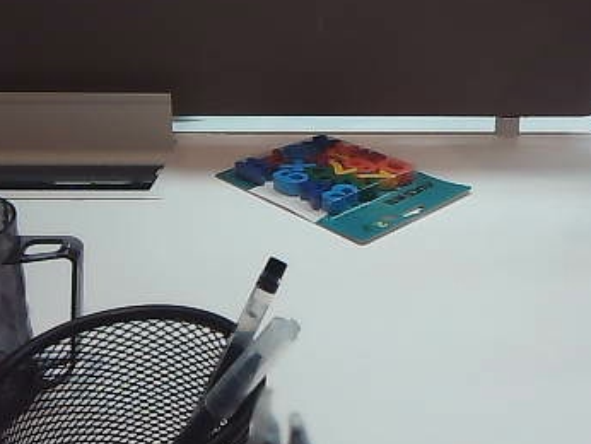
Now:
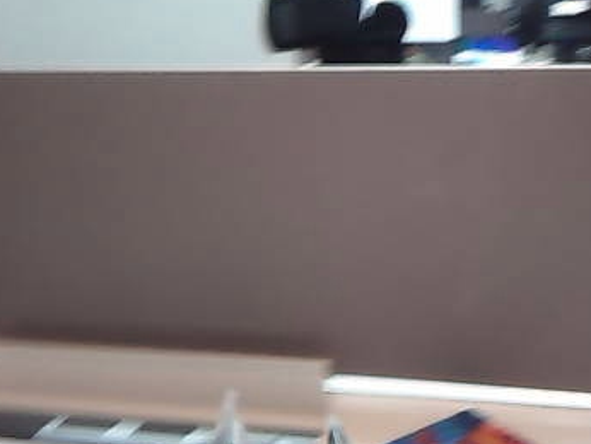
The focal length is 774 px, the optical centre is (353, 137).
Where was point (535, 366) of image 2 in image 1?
[389, 91]
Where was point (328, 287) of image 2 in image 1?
[167, 16]
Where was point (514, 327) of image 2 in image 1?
[368, 50]
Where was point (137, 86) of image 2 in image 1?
out of view
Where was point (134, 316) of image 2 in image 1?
out of view
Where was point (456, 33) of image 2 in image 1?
out of view
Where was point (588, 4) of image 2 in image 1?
out of view
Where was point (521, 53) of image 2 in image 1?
out of view
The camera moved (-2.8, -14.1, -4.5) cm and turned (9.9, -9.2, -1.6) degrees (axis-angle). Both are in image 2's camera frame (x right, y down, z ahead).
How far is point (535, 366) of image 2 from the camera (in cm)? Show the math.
Match in image 1: (389, 91)
Lens distortion: small
Corrected for the turn = (389, 91) rotated by (-9.9, 9.2, 1.6) degrees = (516, 229)
Disparity in y = 229 - 366 = -137 px
Pixels from centre = 229 - 137 = 92 px
Depth = (focal length * move down - pixels from centre * move ahead) / disparity = (774 * (-14.1) - 92 * (-4.5)) / (-137) = (-10913.4 - (-414)) / (-137) = -10499.4 / (-137) = 76.6 cm
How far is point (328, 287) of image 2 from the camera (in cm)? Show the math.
Match in image 1: (167, 16)
Lens distortion: small
Corrected for the turn = (167, 16) rotated by (-9.9, 9.2, 1.6) degrees = (298, 149)
Disparity in y = 149 - 287 = -138 px
Pixels from centre = 149 - 137 = 12 px
Depth = (focal length * move down - pixels from centre * move ahead) / disparity = (774 * (-14.1) - 12 * (-4.5)) / (-138) = (-10913.4 - (-54)) / (-138) = -10859.4 / (-138) = 78.7 cm
